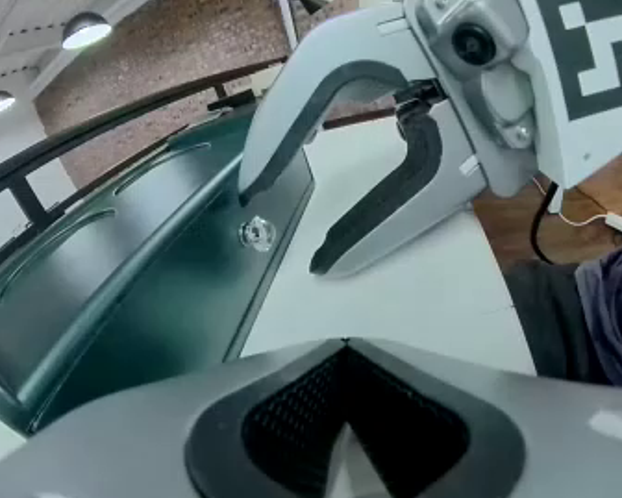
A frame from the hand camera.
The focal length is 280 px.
**Question:** Work out whether the spot at (317,193) or the spot at (171,228) is the more distant one.
**Answer:** The spot at (317,193), I'd say.

**Question:** Which is the more faraway one, the box at (134,267) or the spot at (274,32)?
**Answer:** Probably the spot at (274,32).

**Question:** Next, the distance between the spot at (358,460) and the box at (134,267).
**Answer:** Looks like 0.117 m.

**Question:** So how far away from us is the spot at (358,460) in this picture?
**Answer:** 0.106 m, roughly.

**Question:** How far is it from the spot at (171,228) over to the spot at (274,32)?
**Answer:** ~2.943 m

**Question:** Is the spot at (274,91) located more distant from the camera compared to the spot at (337,160)? Write 1 for yes and 0 for no.
**Answer:** 0

**Question:** Between the spot at (274,91) and the spot at (337,160), how far is it?
**Answer:** It comes to 0.184 m.

